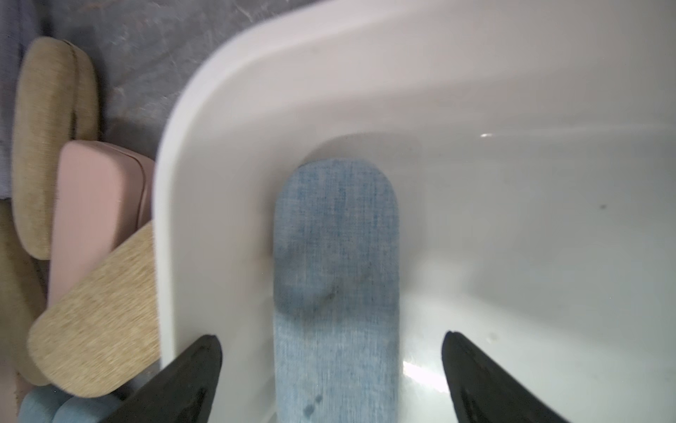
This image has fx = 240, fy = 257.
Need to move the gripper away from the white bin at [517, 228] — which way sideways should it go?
left
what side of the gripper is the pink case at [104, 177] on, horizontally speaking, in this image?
left
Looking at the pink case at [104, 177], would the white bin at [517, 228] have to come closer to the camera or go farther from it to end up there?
farther
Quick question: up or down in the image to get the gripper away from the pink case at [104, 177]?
down
